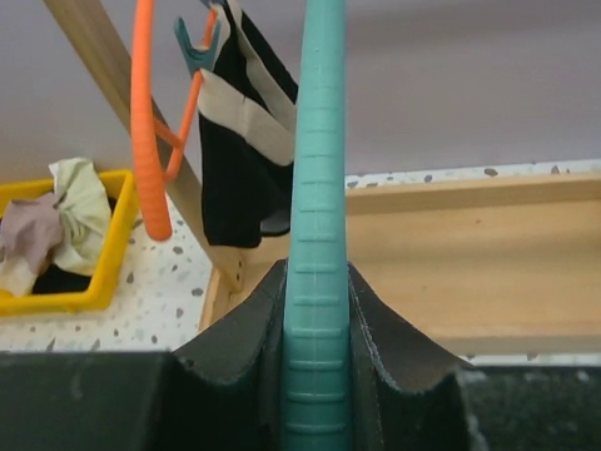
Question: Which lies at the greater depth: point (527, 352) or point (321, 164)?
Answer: point (527, 352)

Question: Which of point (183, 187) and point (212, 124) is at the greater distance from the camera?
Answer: point (183, 187)

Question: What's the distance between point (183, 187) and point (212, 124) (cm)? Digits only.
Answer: 17.7

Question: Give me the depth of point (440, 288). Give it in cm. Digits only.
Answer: 66.1

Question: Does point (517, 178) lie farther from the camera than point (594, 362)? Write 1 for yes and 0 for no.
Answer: 1

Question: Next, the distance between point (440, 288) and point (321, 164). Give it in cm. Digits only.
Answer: 59.0

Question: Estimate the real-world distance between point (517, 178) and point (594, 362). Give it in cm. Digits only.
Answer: 26.0

